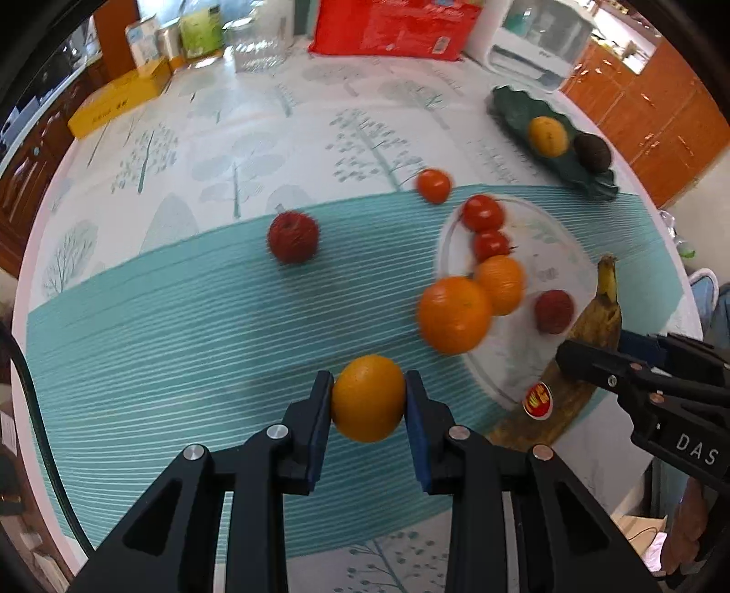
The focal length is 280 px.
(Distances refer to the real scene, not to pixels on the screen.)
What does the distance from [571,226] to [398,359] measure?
9.88 inches

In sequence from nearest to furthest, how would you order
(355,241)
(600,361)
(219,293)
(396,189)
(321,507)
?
(600,361), (321,507), (219,293), (355,241), (396,189)

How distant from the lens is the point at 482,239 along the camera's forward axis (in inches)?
7.28

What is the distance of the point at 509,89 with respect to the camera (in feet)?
0.983

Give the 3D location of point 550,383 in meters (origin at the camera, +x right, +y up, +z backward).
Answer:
(0.101, -0.040, -0.123)

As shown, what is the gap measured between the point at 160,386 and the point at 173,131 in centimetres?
27.3

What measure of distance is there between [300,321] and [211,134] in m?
0.223

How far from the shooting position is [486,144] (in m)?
0.258

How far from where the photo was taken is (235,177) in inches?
7.75

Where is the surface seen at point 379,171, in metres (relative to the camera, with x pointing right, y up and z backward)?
(0.014, 0.116, -0.216)

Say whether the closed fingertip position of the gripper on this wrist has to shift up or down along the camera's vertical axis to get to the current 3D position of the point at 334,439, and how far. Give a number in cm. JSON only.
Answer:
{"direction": "down", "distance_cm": 4.0}

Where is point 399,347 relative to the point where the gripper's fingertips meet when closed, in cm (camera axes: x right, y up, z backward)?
(2.2, 1.1, -4.0)

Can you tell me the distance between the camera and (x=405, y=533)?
13.2 centimetres

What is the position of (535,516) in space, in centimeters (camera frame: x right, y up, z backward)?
(4.3, -5.2, -4.5)

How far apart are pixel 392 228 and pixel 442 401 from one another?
4.89 inches

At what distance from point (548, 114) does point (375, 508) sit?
22.73 inches

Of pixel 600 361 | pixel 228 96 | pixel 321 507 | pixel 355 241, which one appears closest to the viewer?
pixel 600 361

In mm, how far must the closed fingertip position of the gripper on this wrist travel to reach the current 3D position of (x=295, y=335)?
56

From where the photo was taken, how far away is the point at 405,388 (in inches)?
4.39

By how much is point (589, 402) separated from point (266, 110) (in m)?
0.425

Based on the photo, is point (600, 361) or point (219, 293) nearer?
point (600, 361)

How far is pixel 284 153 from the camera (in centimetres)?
21.1

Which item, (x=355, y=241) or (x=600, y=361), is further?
(x=355, y=241)

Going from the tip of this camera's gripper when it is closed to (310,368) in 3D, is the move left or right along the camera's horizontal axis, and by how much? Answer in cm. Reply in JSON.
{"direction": "left", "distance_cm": 3.0}

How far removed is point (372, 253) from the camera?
188mm

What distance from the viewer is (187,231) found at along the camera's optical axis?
176mm

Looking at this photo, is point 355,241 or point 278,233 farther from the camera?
point 355,241
